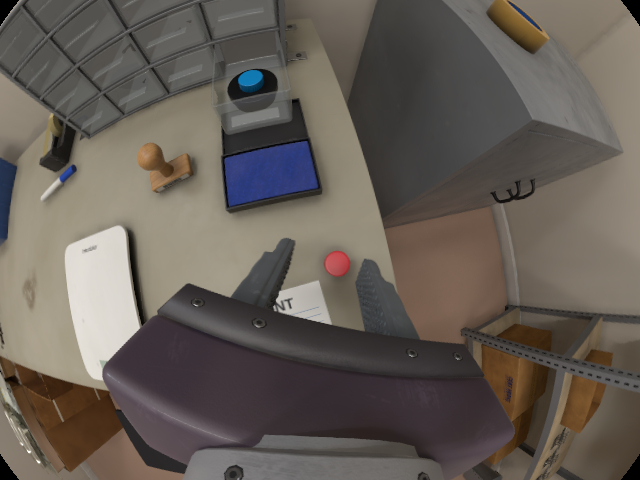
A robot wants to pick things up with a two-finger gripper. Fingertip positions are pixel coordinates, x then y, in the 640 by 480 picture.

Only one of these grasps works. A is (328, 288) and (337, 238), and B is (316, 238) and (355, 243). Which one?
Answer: A

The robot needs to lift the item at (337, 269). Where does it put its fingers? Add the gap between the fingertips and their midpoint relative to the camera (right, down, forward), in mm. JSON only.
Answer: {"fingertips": [[334, 243], [339, 285]], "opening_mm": 48, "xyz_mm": [19, 27, 258]}

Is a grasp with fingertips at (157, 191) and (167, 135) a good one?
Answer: Yes

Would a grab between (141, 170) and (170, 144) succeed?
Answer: Yes

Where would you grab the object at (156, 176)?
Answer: [[137, 178], [180, 146]]

